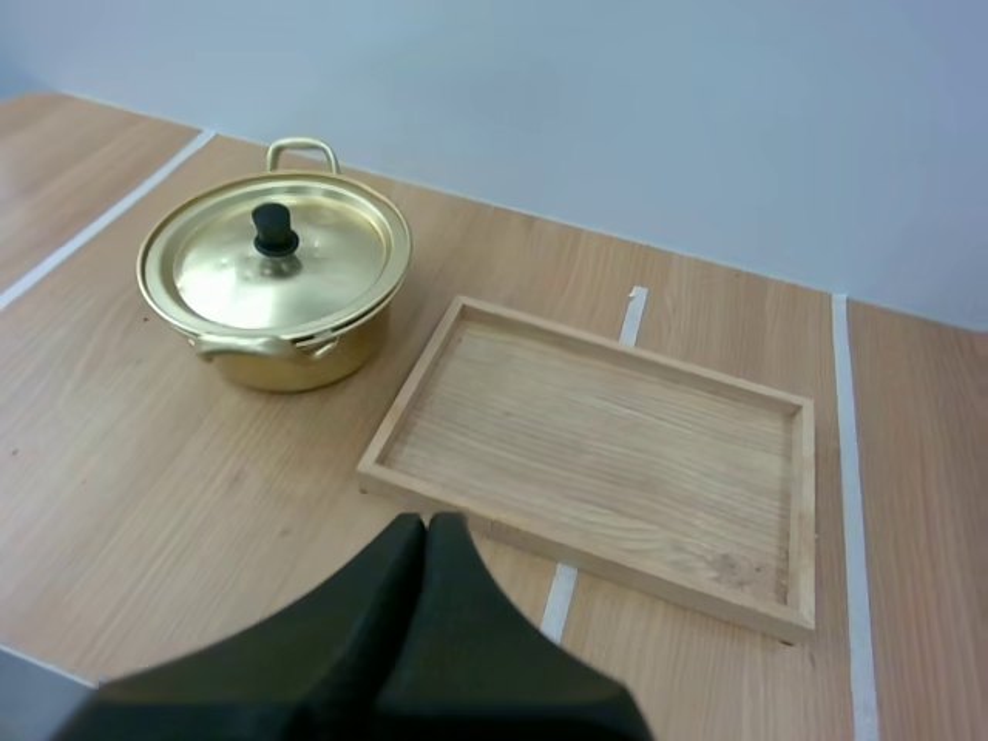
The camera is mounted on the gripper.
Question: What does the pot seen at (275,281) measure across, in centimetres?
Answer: 16.5 cm

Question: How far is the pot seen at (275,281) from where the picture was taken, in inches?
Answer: 14.4 in

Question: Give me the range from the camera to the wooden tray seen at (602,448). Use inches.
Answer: 15.1 in

